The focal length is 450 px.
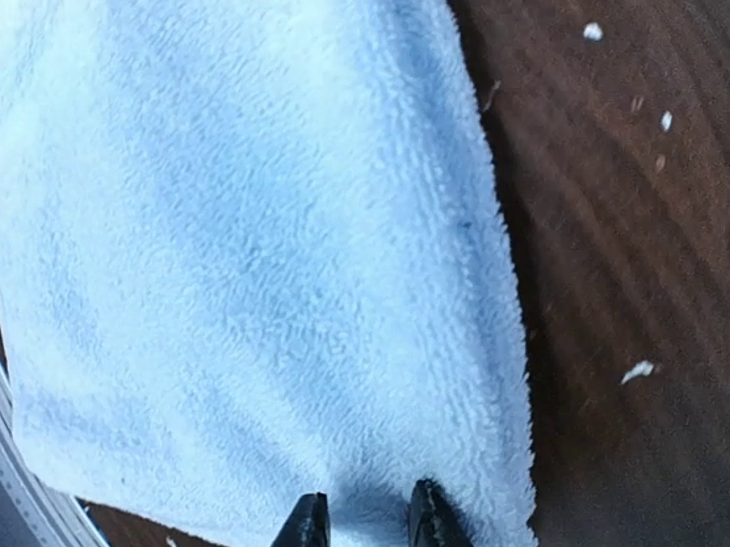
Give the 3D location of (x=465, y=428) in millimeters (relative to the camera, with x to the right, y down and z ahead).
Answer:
(19, 29, 79)

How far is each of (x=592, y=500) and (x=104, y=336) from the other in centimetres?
13.7

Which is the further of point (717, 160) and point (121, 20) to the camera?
point (121, 20)

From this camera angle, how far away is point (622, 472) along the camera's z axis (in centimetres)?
8.1

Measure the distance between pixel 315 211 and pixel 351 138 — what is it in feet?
0.053

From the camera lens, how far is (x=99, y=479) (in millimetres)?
116

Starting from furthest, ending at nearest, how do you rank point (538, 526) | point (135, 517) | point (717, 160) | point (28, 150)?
point (135, 517), point (28, 150), point (538, 526), point (717, 160)

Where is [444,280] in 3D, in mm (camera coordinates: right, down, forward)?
(14, 1, 75)

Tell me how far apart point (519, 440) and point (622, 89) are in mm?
70

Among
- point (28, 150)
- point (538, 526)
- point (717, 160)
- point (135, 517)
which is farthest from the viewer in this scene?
point (135, 517)

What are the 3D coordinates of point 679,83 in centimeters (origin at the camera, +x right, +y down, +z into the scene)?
(5.9, -3.5, 6.3)

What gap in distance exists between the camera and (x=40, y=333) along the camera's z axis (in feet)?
0.411

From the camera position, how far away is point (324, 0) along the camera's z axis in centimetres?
7.2

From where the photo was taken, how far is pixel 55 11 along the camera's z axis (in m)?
0.102

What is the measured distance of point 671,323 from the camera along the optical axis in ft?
0.238

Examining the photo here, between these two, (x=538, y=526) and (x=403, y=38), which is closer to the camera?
(x=403, y=38)

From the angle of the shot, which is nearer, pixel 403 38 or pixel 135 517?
pixel 403 38

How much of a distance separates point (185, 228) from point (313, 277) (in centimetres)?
3.4

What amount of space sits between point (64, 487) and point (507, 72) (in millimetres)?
182

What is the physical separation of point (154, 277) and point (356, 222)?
0.058 metres

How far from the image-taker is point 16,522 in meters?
0.242

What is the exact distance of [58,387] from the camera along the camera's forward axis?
12.5 cm

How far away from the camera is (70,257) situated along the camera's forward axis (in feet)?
0.378
